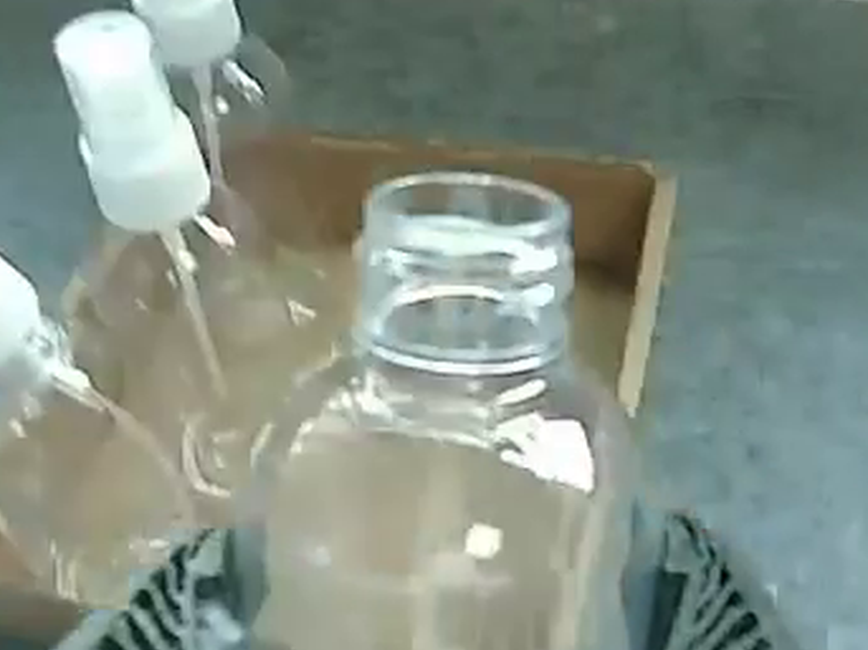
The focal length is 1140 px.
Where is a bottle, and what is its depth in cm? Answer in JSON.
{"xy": [444, 572], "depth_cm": 12.2}
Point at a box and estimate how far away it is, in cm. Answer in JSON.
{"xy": [618, 198], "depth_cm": 33.0}
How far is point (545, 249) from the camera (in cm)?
12.4
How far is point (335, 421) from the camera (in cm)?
12.9
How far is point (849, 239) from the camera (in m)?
0.357
